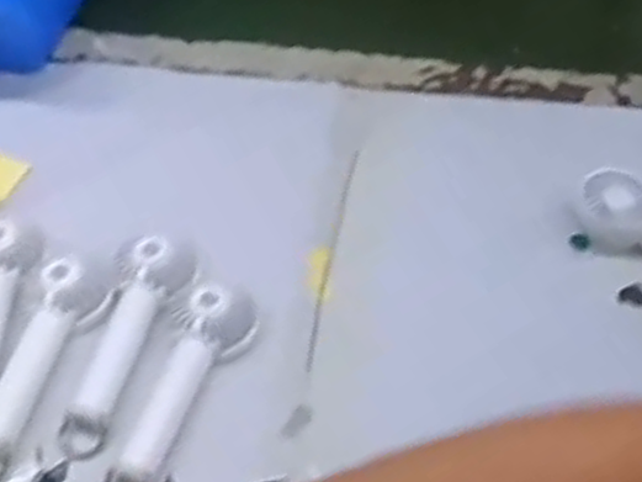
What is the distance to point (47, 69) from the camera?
808mm

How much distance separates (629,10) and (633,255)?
30.9 centimetres

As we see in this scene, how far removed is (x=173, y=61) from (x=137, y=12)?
0.228m

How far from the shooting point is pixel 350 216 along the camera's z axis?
2.230ft

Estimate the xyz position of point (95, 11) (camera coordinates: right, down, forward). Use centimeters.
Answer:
(-23.1, -23.6, 100.1)

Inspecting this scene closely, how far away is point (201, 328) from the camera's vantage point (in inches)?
23.64

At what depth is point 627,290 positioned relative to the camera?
2.060ft

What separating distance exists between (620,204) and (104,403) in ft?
1.202

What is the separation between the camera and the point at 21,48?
0.789 meters

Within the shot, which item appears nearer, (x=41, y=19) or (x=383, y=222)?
(x=383, y=222)

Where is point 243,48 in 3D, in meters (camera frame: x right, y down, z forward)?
(-0.065, -0.163, 0.816)

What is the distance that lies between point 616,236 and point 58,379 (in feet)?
1.252

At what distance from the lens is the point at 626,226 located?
0.637 meters

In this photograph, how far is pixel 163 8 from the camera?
101.8 centimetres

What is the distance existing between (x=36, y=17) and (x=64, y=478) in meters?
0.389

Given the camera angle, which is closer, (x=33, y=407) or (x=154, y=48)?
(x=33, y=407)

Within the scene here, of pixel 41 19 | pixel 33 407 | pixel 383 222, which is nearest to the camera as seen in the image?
pixel 33 407

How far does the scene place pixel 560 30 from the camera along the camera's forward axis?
0.909 m

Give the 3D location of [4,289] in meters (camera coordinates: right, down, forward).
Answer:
(-0.211, 0.033, 0.645)

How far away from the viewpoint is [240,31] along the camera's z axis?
3.374ft

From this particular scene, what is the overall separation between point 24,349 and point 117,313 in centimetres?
6.2

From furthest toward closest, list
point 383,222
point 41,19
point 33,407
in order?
point 41,19
point 383,222
point 33,407
